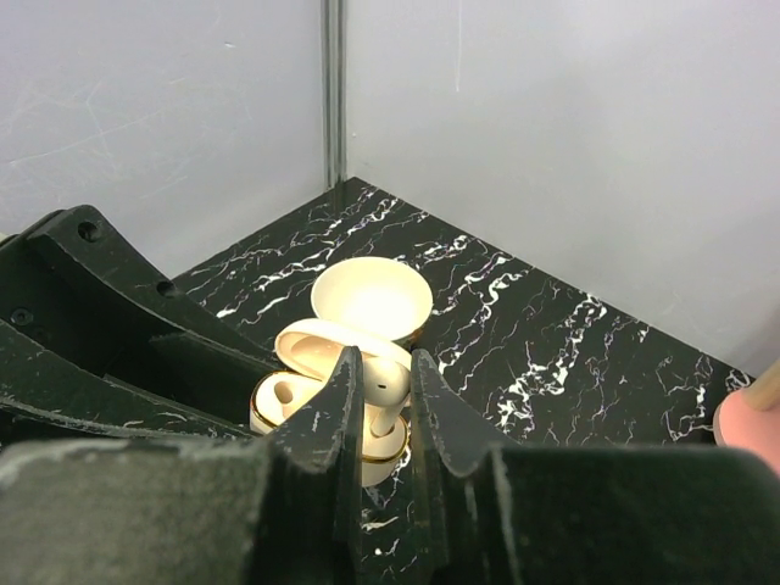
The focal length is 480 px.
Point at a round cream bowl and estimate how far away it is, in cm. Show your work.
Location: (378, 295)
Opposite edges: (320, 276), (429, 313)
Size in pixels = sqrt((429 - 320)**2 + (313 - 276)**2) = 115 px
Physical size ~ 15.3 cm
Distance = focal length * physical size / size in pixels = 480 * 15.3 / 115 = 63.9 cm
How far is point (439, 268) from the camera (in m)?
0.771
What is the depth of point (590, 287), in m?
0.749
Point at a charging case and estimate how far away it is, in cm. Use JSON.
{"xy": [307, 346], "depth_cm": 16.4}
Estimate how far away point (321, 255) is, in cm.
77.1
